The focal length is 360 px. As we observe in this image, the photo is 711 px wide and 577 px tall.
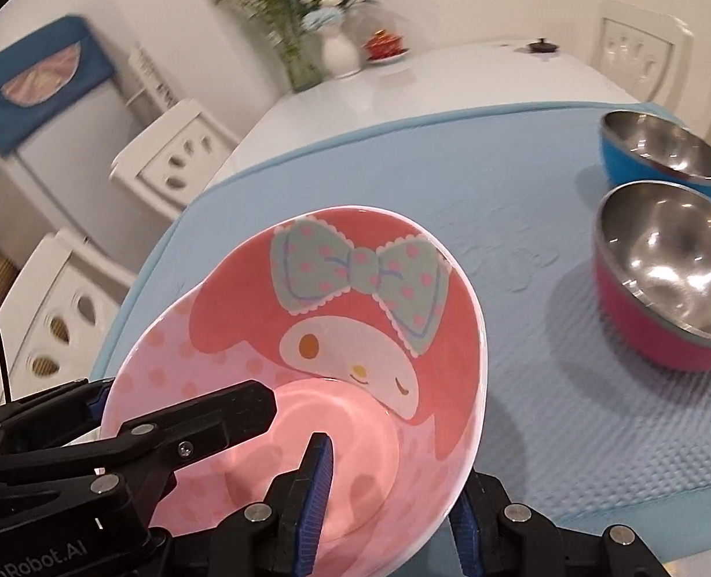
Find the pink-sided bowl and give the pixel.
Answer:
(682, 286)

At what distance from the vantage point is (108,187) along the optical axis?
2.993 ft

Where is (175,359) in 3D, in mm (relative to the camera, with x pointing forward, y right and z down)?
(148, -84, 29)

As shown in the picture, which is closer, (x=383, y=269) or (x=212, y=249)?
(x=383, y=269)

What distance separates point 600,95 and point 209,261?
0.613 metres

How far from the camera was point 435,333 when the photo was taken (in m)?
0.119

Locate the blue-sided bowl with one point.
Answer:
(662, 153)

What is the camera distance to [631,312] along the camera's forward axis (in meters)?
0.134

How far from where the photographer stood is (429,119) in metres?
0.424

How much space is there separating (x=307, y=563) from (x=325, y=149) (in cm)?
46.3

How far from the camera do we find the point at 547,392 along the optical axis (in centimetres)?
16.8

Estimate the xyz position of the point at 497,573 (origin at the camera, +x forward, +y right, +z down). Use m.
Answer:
(0.050, 0.028, 0.056)

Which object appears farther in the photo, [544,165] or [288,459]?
[544,165]

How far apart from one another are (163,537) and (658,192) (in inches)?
10.90

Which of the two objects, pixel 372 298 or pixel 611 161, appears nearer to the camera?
pixel 372 298

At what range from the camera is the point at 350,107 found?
615mm

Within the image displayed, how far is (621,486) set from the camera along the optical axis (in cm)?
11.8

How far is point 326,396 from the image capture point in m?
0.160

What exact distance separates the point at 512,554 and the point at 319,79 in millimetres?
1046
